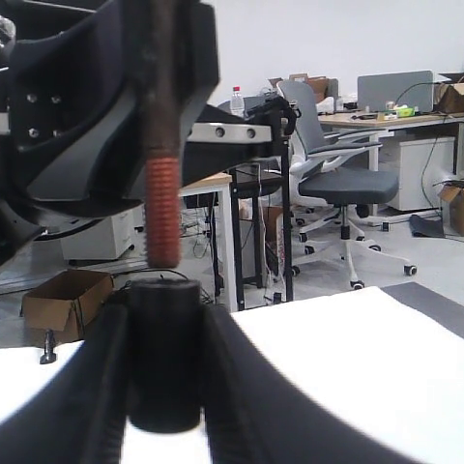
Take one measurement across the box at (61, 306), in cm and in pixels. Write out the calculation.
Actual size ≈ 34.4 cm
Edges: (23, 313), (105, 300)
Size in the image = sqrt((105 - 23)^2 + (313 - 300)^2) = 83 px
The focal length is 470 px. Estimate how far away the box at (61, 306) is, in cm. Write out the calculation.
Distance from the camera = focal length * actual size / size in the image = 470 * 34.4 / 83 = 194.8 cm
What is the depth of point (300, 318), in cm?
67.9
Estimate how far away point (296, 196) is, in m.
2.45
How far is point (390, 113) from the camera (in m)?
3.20
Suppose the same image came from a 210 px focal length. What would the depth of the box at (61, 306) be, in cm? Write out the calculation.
Distance from the camera = focal length * actual size / size in the image = 210 * 34.4 / 83 = 87.0 cm
